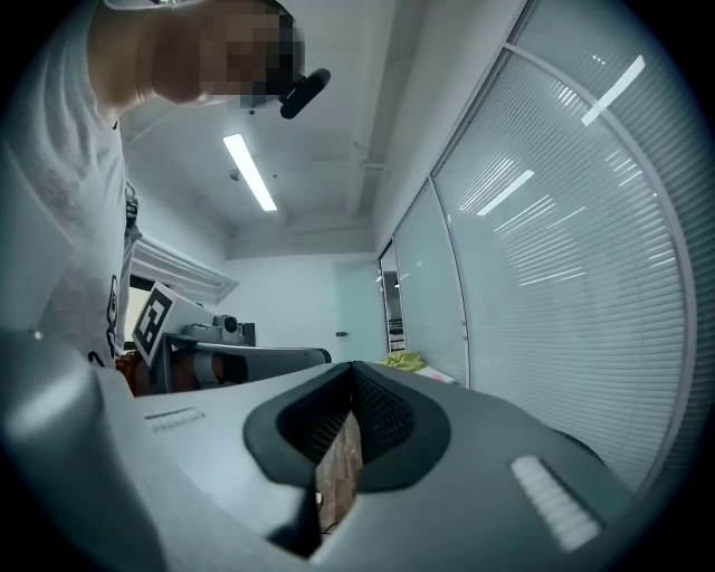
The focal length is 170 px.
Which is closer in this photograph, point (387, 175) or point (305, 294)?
point (387, 175)

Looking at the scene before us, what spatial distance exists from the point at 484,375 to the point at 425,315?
786 mm

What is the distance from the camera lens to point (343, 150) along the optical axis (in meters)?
2.02

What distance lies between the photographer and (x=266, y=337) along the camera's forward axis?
282.8cm

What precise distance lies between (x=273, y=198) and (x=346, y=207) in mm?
1621

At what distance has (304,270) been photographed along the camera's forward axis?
313.4 centimetres

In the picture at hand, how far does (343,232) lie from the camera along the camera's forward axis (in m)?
3.33

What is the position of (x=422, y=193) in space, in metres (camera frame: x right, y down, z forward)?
(0.638, -0.849, 1.441)

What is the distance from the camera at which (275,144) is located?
1770mm

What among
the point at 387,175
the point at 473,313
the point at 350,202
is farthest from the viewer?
the point at 350,202

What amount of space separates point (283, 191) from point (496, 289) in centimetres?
324.2

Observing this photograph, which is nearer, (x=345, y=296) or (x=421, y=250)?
(x=421, y=250)

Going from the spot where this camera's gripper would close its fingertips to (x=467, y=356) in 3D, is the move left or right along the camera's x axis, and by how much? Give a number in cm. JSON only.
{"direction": "right", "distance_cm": 74.8}

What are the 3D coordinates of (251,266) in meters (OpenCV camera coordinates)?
(-2.110, -0.324, 3.085)

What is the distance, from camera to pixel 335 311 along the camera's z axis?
3020mm

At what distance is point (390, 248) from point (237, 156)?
2377 millimetres

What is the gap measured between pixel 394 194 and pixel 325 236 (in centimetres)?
168.6

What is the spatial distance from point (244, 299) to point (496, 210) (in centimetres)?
377.2

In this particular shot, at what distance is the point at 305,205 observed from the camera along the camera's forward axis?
120.86 inches

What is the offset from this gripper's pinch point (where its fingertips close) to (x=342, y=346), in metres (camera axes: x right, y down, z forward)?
(-0.240, 1.106, 2.795)

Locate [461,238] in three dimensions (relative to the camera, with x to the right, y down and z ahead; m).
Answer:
(0.717, -0.298, 1.013)

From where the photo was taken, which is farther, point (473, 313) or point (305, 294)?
point (305, 294)

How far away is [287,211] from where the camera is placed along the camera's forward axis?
3.18 m

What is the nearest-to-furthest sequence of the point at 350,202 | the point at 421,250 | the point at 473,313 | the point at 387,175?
the point at 473,313, the point at 421,250, the point at 387,175, the point at 350,202

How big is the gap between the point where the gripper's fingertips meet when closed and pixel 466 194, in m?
1.25

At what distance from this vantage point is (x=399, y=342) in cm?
294.2

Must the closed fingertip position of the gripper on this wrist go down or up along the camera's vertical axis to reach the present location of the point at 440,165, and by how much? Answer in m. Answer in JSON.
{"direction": "up", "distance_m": 0.986}
